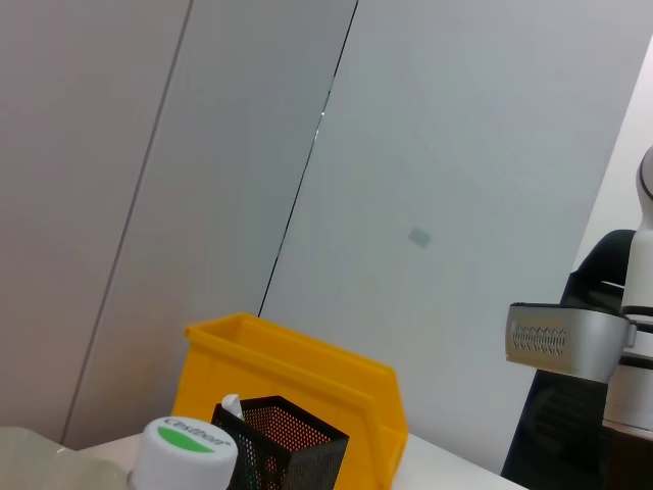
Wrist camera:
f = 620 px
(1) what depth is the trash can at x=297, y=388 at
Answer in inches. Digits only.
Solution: 21.2
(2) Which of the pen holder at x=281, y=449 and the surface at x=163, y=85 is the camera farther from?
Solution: surface at x=163, y=85
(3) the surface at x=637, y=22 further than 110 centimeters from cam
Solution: No
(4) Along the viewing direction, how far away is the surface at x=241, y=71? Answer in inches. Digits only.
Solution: 26.1
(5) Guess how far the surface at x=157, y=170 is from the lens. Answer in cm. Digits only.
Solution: 57.5
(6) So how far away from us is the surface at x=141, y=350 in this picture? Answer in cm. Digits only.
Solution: 63.9
